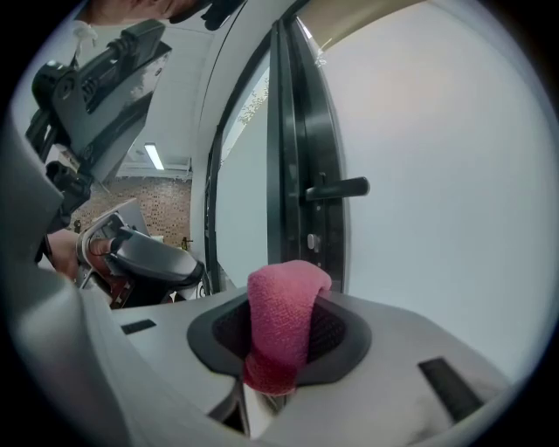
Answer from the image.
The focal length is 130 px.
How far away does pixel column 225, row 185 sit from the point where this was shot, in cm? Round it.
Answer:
About 113 centimetres from the camera.
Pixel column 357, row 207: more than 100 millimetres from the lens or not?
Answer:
yes
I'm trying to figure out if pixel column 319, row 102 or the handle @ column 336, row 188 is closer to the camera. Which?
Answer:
The handle @ column 336, row 188 is nearer.
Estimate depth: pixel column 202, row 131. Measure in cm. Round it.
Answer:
Roughly 172 centimetres.
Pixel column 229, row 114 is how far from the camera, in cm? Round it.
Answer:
Approximately 138 centimetres.
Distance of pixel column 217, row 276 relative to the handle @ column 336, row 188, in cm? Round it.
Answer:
Straight line: 183 centimetres.
